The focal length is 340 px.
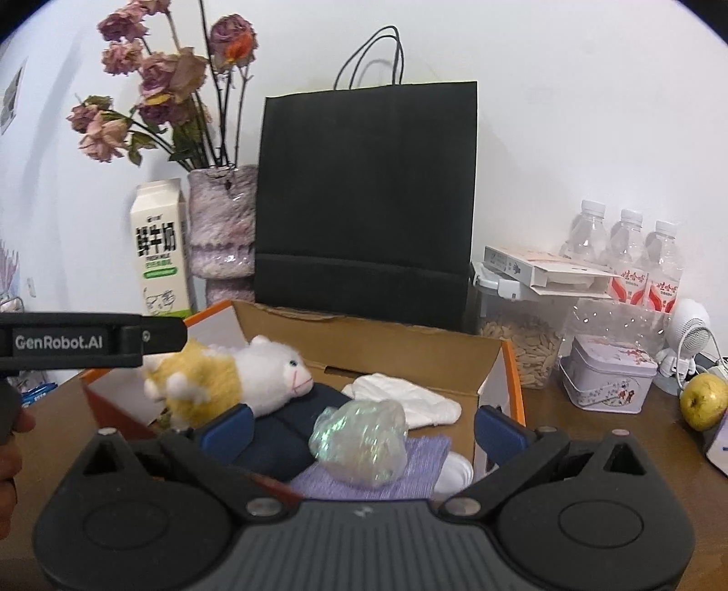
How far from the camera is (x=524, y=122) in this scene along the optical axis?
0.344 meters

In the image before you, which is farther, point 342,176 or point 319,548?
point 342,176

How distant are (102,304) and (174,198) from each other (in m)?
0.584

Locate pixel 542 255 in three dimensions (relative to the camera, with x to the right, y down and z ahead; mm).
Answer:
(200, -82, 339)

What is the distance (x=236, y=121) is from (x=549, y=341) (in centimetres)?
55.3

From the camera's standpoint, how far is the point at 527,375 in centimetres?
35.1

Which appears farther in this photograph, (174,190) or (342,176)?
(174,190)

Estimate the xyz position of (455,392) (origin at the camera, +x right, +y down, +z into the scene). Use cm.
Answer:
(9.5, 6.9, 34.7)

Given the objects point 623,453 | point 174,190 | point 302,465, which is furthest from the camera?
point 174,190

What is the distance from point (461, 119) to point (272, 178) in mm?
219

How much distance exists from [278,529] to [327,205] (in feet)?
1.136

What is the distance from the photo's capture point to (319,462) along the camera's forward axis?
0.226m

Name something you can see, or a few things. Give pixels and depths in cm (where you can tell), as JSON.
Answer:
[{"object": "crinkly wrapper", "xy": [360, 439], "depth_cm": 20.2}, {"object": "table", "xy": [592, 433]}]

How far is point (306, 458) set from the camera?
0.226 meters

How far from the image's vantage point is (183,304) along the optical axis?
0.423m

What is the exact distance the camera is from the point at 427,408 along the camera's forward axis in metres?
0.302

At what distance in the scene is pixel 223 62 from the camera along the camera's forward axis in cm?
25.3

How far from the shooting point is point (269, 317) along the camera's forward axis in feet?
1.281
